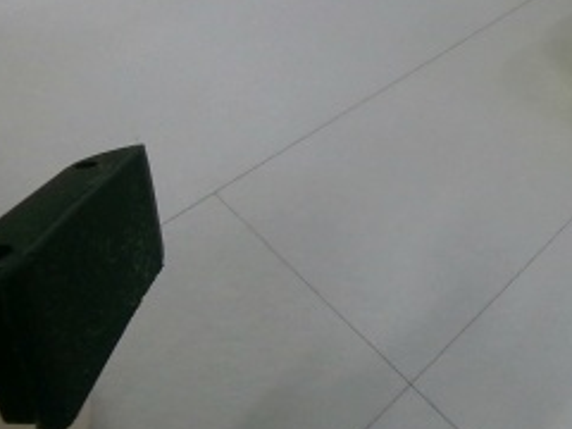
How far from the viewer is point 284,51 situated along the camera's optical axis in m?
0.230

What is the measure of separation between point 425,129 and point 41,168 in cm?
13.7

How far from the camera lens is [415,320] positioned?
143mm

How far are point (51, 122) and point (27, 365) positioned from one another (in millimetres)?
161

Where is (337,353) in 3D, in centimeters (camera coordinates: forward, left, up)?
(13.9, -1.4, -3.8)

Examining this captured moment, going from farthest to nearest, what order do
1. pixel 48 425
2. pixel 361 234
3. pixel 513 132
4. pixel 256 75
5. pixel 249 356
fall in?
pixel 256 75
pixel 513 132
pixel 361 234
pixel 249 356
pixel 48 425

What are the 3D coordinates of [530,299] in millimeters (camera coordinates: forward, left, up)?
(144, -72, -25)

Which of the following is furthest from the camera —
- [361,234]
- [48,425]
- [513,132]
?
[513,132]

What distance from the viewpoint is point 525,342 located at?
0.136 m

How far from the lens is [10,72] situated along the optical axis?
0.751 ft

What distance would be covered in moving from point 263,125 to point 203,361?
0.094m

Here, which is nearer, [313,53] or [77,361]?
[77,361]

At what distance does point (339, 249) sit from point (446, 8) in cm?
15.6

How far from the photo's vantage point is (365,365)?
0.136 metres

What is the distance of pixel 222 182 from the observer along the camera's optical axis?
181mm

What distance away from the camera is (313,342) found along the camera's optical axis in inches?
5.56

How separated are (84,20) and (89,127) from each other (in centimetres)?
7.8

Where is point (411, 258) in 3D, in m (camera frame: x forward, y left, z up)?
(0.156, -0.039, -0.014)

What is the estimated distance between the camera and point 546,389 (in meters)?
0.127

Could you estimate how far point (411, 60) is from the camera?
22.1 centimetres

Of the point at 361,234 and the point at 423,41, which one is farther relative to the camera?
the point at 423,41

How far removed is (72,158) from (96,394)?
90mm

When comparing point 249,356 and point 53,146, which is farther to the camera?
point 53,146
